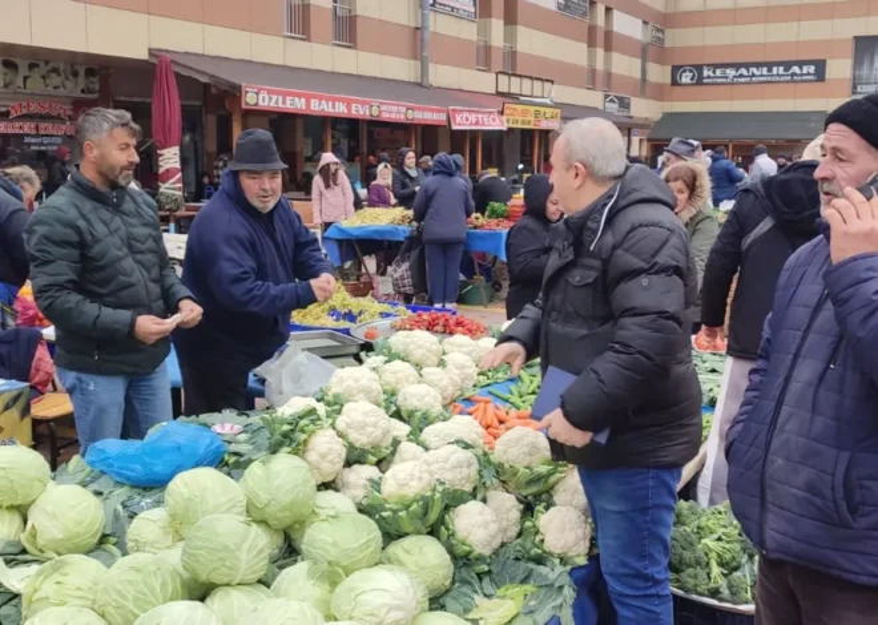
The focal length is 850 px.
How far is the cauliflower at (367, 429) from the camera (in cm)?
299.2
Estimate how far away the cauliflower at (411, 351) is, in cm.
415.6
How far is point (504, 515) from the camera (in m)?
2.86
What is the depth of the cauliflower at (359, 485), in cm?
285.9
